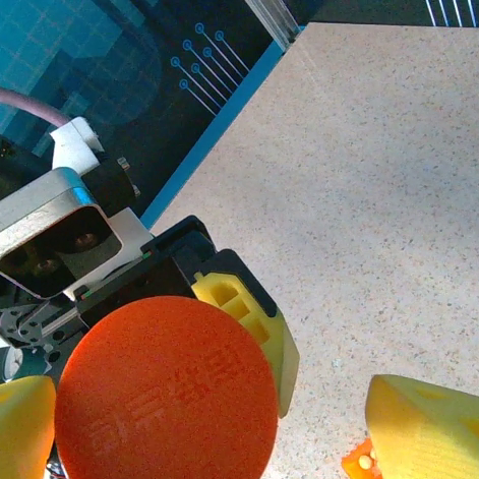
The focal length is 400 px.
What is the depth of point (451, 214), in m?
0.406
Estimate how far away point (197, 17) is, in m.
0.711
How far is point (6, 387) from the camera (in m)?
0.083
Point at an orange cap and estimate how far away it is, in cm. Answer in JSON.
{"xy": [168, 404], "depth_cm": 8.5}
